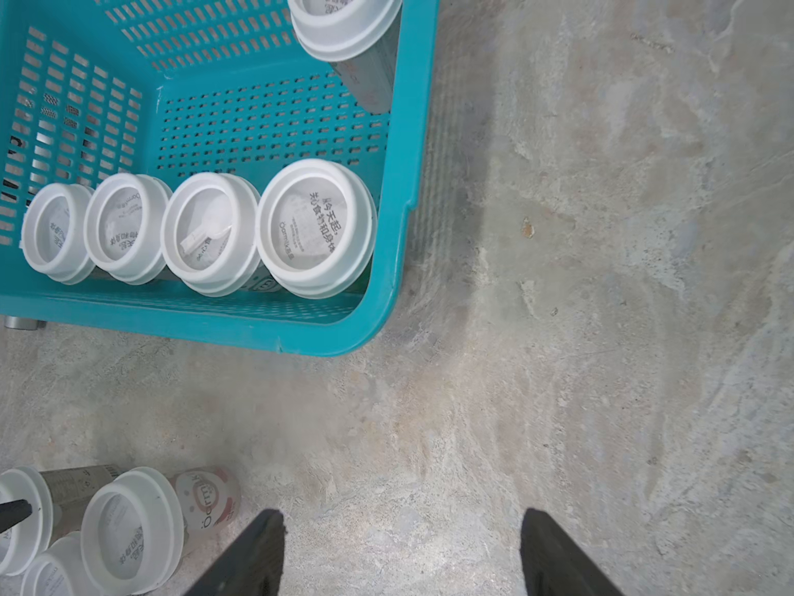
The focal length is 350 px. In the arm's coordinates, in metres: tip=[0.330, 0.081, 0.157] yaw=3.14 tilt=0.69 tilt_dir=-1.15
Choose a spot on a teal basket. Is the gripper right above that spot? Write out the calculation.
Teal basket: pixel (164, 88)
Where the gripper would land: (474, 440)
Gap right in the image ~ -0.299 m
Gap up in the image ~ 0.309 m
Image right, in the arm's axes = (cos(yaw), sin(yaw)) = (cos(3.14), sin(3.14)) = (-1.000, 0.002)
Image up, in the arm's axes = (-sin(yaw), cos(yaw)) = (-0.002, -1.000)
Move = gap right * image right + gap up * image up = -0.299 * (-1.000, 0.002) + 0.309 * (-0.002, -1.000) = (0.298, -0.310) m
Goal = tip + move = (0.330, 0.081) + (0.298, -0.310) = (0.628, -0.229) m
Length of the move = sqrt(0.298**2 + (-0.310)**2) = 0.430 m
Lined up (within 0.02 m)? 0.430 >= 0.02, so no
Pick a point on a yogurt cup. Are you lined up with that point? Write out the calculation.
Yogurt cup: pixel (58, 492)
Where the gripper would land: (474, 440)
Gap right in the image ~ -0.323 m
Gap up in the image ~ -0.048 m
Image right, in the arm's axes = (cos(yaw), sin(yaw)) = (cos(3.14), sin(3.14)) = (-1.000, 0.002)
Image up, in the arm's axes = (-sin(yaw), cos(yaw)) = (-0.002, -1.000)
Move = gap right * image right + gap up * image up = -0.323 * (-1.000, 0.002) + (-0.048) * (-0.002, -1.000) = (0.323, 0.047) m
Goal = tip + move = (0.330, 0.081) + (0.323, 0.047) = (0.653, 0.128) m
Length of the move = sqrt(0.323**2 + 0.047**2) = 0.326 m
Lined up (within 0.02 m)? 0.326 >= 0.02, so no
